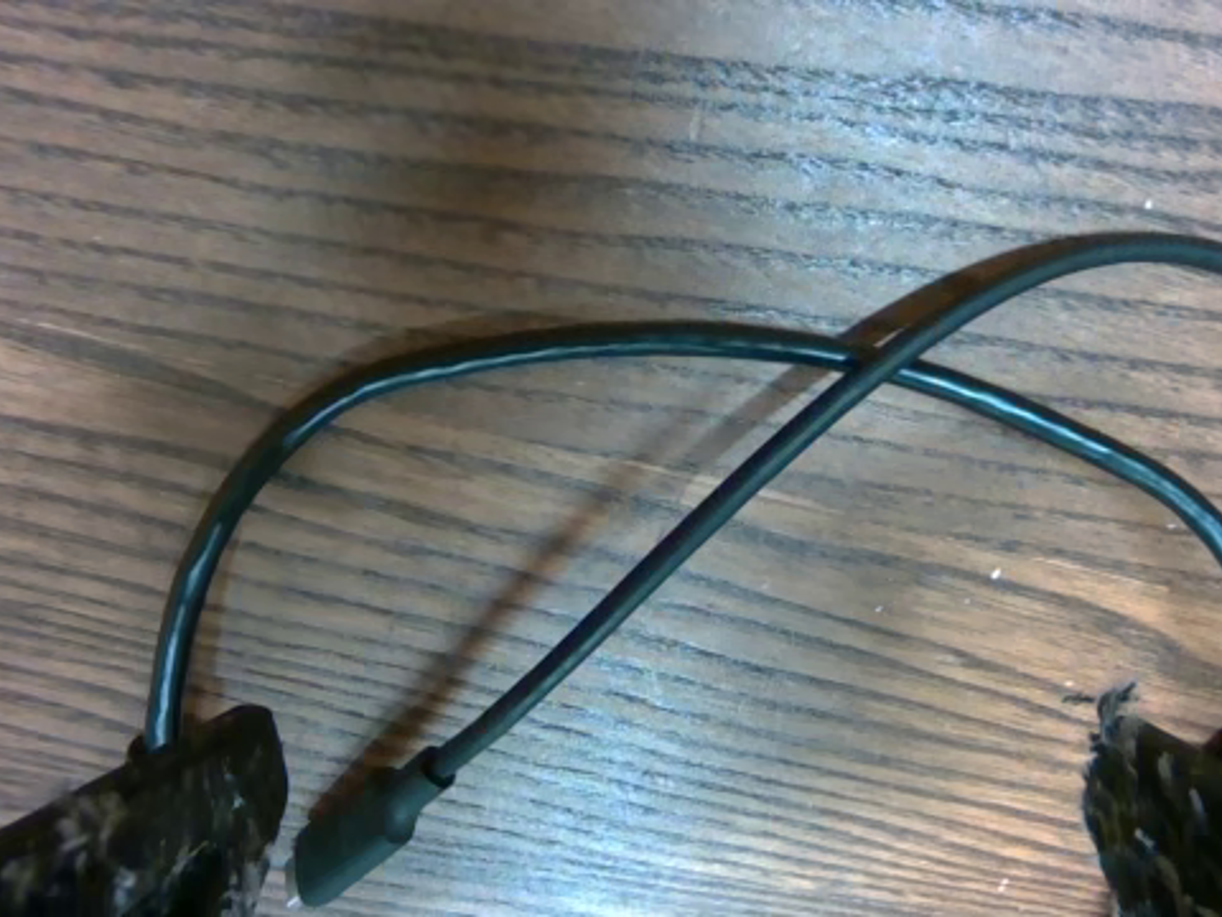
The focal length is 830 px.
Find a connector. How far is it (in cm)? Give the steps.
Position in the image: (347, 841)
Opposite edges: (347, 803), (388, 855)
Span in pixels = sqrt((388 - 347)^2 + (855 - 803)^2) = 66 px
Actual span ≈ 1.0 cm
Depth = focal length * actual span / span in pixels = 830 * 1.0 / 66 = 12.6 cm
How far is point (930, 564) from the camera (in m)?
0.130
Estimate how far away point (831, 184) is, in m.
0.111
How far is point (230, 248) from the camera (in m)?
0.107
